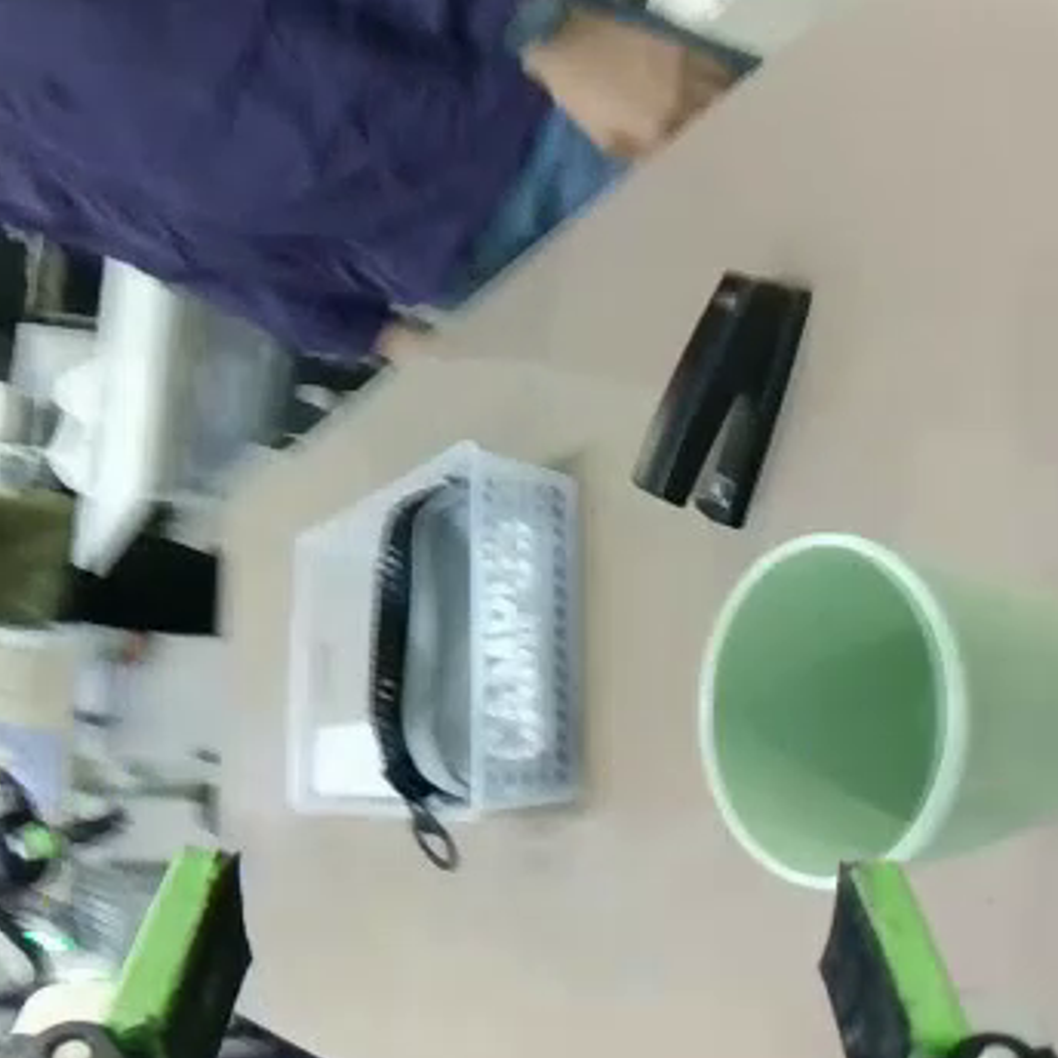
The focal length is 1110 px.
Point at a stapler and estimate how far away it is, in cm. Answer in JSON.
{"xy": [721, 401], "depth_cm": 49.7}
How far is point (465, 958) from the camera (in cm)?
71.0
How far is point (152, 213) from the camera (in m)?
0.757
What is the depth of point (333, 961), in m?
0.907
